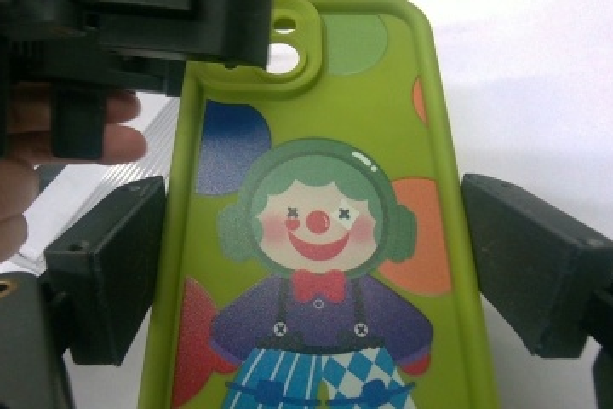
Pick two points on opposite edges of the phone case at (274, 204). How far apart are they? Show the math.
Actual size ≈ 6.6 cm
Opposite edges: (167, 204), (460, 204)
Size in the image = 460 - 167 = 293 px
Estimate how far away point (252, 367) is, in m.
0.07
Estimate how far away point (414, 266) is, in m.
0.08
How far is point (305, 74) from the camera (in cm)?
9.6
